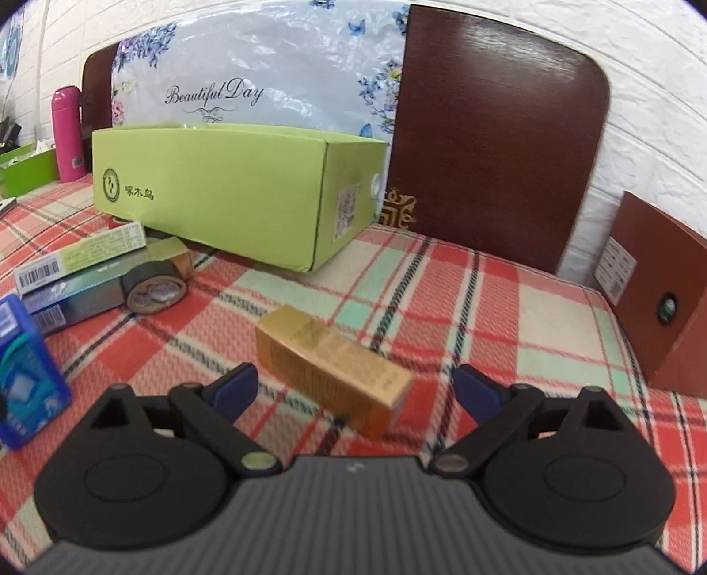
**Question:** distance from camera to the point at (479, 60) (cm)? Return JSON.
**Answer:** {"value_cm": 24}

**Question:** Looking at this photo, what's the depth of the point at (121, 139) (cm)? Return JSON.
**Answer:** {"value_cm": 22}

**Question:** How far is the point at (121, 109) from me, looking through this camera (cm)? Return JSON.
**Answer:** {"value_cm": 38}

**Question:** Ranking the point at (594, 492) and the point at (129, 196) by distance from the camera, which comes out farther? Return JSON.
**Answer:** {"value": "point at (129, 196)"}

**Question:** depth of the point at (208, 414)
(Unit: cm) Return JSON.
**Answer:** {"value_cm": 7}

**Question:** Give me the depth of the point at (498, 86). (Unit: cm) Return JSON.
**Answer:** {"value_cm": 25}

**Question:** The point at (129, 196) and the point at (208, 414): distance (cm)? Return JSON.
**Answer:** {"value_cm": 27}

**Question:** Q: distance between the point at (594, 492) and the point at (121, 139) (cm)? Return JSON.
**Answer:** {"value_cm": 35}

